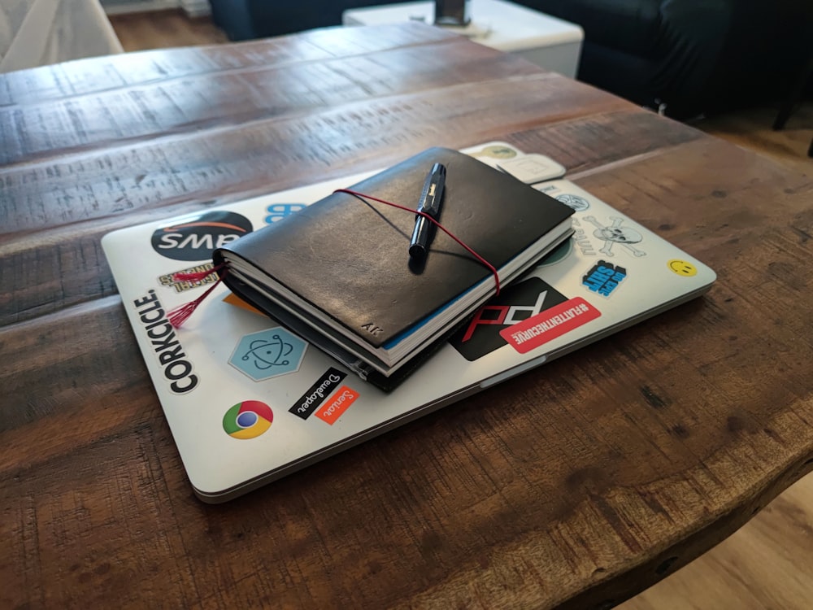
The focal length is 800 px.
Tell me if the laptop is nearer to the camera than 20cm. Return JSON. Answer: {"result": false}
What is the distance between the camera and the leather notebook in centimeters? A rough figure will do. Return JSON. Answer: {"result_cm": 44}
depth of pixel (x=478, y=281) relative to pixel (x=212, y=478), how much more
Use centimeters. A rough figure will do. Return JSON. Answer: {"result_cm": 6}
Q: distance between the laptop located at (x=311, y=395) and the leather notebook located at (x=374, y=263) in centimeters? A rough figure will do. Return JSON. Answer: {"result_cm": 8}
